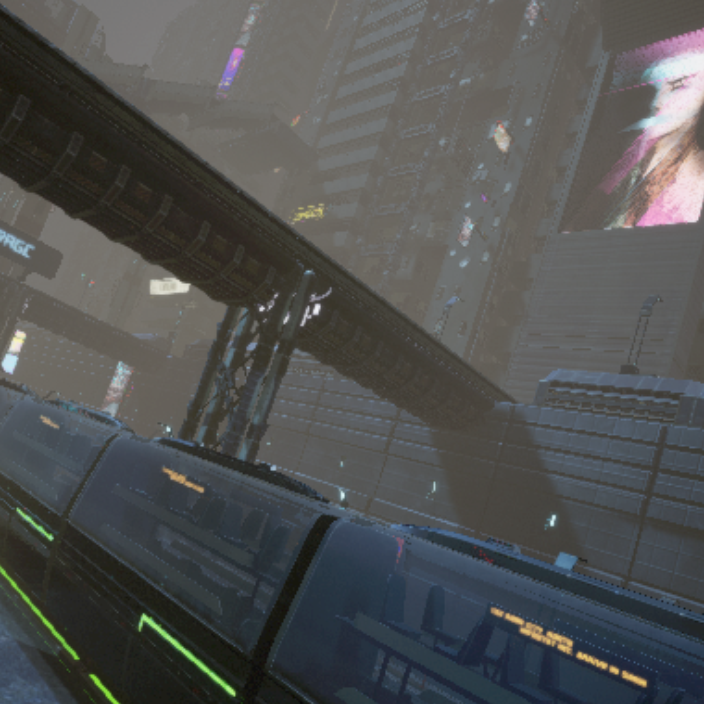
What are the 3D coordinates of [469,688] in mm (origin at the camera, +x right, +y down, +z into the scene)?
(1428, 4229, 7412)

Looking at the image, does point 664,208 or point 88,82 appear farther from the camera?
point 664,208

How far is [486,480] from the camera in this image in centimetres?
2755

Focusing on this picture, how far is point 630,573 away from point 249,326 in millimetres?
16726

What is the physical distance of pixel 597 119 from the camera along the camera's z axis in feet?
158

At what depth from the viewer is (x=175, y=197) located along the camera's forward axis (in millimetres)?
15874

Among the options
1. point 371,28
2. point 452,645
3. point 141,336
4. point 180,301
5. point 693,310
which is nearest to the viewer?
point 452,645

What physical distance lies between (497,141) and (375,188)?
433 inches

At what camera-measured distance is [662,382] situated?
84.2 ft

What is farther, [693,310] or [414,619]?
[693,310]

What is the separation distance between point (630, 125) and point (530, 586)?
48.3 meters

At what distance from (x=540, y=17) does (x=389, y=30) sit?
15392 millimetres

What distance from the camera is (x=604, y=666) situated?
22.0 ft

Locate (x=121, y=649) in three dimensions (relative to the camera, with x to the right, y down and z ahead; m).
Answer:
(-4.84, 6.23, 11.42)

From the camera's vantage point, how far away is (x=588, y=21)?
2221 inches

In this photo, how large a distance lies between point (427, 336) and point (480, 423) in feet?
24.0

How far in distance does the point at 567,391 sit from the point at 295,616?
822 inches

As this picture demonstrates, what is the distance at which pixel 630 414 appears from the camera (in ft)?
83.5

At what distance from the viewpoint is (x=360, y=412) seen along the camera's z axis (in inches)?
1313

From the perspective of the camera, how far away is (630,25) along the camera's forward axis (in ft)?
152

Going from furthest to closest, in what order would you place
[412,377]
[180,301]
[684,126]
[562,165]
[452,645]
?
1. [180,301]
2. [684,126]
3. [562,165]
4. [412,377]
5. [452,645]

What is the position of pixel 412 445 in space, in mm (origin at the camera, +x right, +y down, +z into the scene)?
(2826, 4829, 30400)

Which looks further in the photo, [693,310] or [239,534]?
[693,310]
